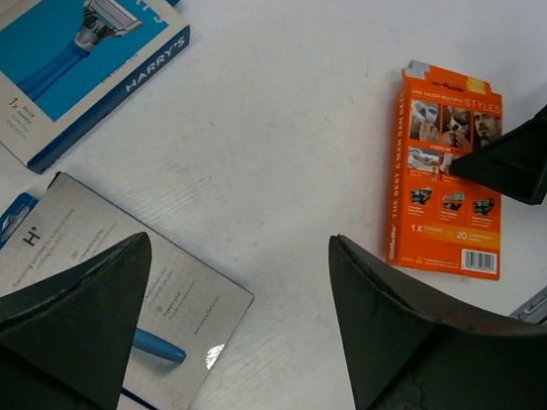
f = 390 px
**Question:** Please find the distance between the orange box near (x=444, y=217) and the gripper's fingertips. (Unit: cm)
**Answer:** About 26 cm.

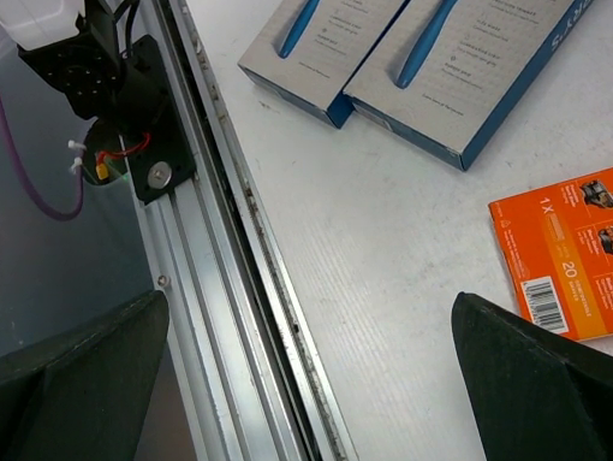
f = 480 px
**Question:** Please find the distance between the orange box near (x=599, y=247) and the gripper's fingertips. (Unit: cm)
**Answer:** About 22 cm.

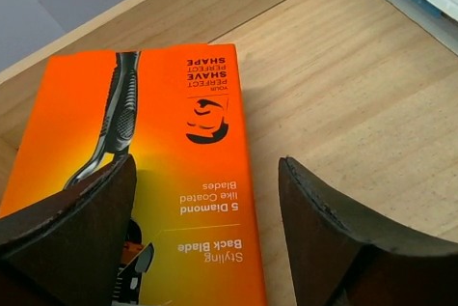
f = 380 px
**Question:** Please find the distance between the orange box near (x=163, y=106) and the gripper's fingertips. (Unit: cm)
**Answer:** About 4 cm.

